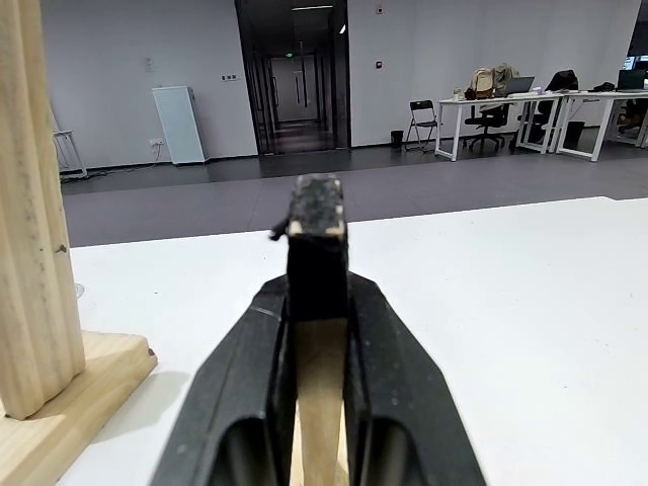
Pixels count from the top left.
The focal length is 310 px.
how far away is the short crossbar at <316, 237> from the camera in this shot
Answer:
5.9 centimetres
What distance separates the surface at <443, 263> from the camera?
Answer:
33.0 centimetres
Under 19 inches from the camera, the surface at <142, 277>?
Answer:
Yes
